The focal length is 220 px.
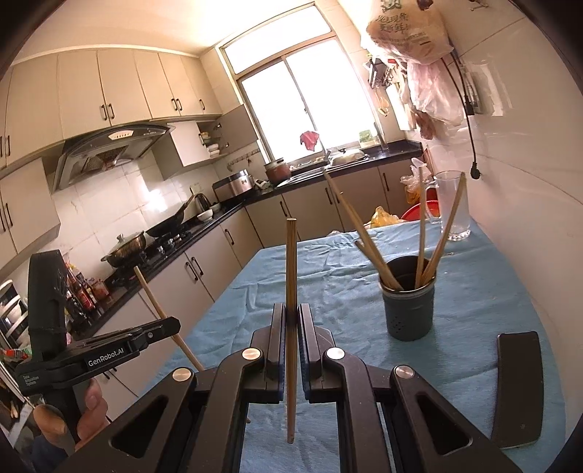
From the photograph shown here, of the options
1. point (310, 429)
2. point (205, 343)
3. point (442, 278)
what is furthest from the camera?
point (205, 343)

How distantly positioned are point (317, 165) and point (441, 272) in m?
1.815

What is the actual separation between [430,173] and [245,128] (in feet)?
5.825

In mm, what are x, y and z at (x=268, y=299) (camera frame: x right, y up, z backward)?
(-44, -111, -514)

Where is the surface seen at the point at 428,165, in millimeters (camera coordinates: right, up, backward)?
(857, 526, -1087)

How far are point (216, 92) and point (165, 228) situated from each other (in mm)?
1625

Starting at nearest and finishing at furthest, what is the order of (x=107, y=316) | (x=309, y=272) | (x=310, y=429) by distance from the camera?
(x=310, y=429) < (x=309, y=272) < (x=107, y=316)

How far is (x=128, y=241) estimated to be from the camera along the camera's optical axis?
1050 millimetres

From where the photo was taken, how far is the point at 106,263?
1173 mm

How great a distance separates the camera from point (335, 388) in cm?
6.5

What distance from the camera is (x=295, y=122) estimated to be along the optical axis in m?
1.917

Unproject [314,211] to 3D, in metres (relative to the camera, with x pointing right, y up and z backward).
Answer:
(0.200, 0.305, -1.646)

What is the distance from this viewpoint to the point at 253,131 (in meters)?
1.996

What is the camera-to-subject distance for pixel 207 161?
1964 millimetres

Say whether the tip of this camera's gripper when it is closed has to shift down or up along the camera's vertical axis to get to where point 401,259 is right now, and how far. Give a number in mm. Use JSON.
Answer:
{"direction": "up", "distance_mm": 26}

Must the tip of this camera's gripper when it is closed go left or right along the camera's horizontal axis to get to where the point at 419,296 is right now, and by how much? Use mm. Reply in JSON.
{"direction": "right", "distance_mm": 157}

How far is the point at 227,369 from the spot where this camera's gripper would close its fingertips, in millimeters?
63

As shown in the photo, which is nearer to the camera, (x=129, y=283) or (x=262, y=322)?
(x=262, y=322)

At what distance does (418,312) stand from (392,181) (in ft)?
4.369

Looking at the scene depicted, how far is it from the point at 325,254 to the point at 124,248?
1.112 m

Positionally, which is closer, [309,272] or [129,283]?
[309,272]

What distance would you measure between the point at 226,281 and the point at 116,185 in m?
1.153

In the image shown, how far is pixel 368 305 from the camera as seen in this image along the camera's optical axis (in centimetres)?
37.5

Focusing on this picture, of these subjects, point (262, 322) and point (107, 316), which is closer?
point (262, 322)

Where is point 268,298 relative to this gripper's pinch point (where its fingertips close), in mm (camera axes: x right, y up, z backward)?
(-46, -72, -388)

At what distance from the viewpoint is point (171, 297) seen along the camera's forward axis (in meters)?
1.078

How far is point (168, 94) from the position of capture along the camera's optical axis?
1.321 m
